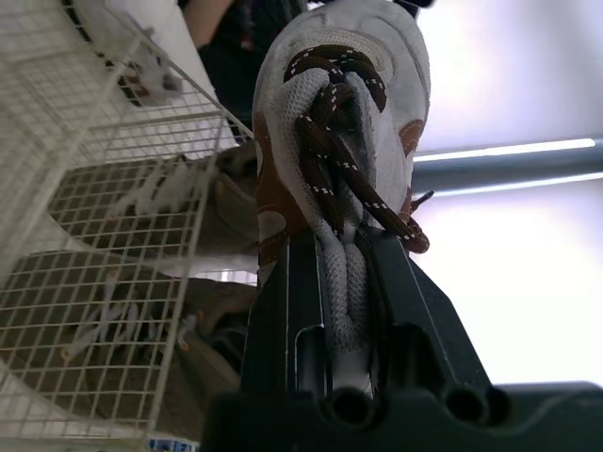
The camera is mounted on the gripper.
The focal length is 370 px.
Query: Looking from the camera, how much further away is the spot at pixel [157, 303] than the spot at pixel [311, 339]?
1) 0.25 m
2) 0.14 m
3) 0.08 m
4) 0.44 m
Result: 2)
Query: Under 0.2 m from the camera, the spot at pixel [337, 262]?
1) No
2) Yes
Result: 2)
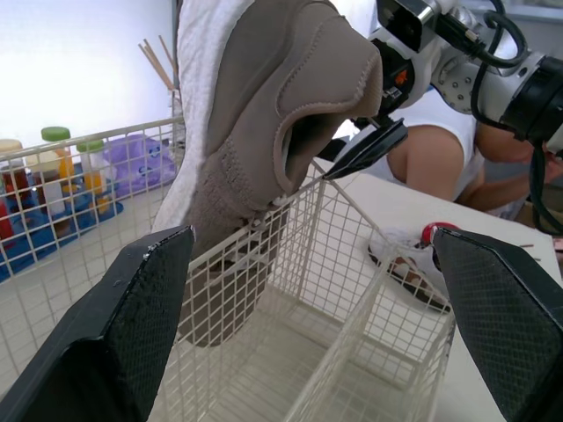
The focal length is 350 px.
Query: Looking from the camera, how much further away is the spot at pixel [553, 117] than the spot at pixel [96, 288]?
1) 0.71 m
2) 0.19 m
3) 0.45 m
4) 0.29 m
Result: 2)
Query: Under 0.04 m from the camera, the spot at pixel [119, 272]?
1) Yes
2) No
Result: 2)
